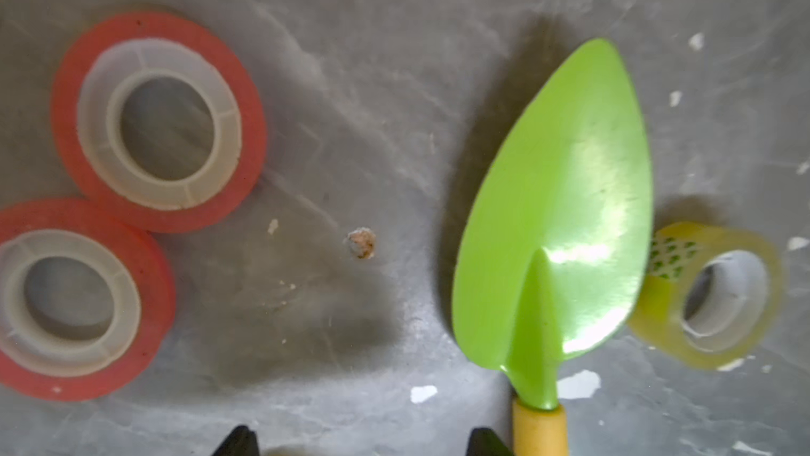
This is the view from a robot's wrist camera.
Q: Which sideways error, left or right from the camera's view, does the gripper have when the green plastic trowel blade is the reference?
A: Left
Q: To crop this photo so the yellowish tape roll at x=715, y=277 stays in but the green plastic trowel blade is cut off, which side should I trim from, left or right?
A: Left
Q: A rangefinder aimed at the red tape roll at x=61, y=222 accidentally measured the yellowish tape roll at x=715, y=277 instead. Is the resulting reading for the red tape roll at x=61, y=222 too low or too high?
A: Too high
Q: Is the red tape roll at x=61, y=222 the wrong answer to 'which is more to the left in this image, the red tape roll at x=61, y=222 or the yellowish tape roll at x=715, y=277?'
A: No
